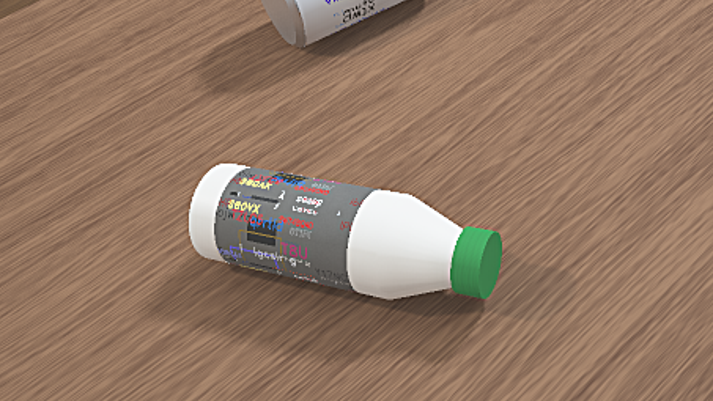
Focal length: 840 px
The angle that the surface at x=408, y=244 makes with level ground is 39°.
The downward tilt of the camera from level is 42°.
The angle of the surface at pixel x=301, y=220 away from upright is 58°.
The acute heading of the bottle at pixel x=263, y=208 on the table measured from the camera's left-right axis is 26°.
